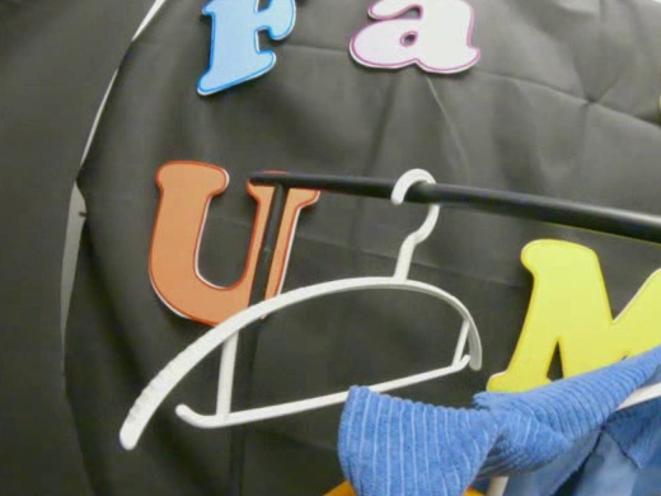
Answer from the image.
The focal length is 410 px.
Check whether the distance from the camera to the black rail at pixel (x=561, y=214) exceeds 3.7 in. Yes
Find the depth of the spot at (x=510, y=281). 20.1 in
How far do you reckon the black rail at pixel (x=561, y=214) is from the spot at (x=510, y=22)? 22.1 in
Distance between the spot at (x=570, y=96) and the spot at (x=619, y=281) please 13.1 in
What's the front-to-back distance from the spot at (x=478, y=206) to the spot at (x=510, y=22), relative to the camera? 11.8 in
how far behind the spot at (x=619, y=281), depth-wise, is the spot at (x=221, y=66)? 6.4 in
The spot at (x=570, y=96) is how far from the camera? 20.0 in
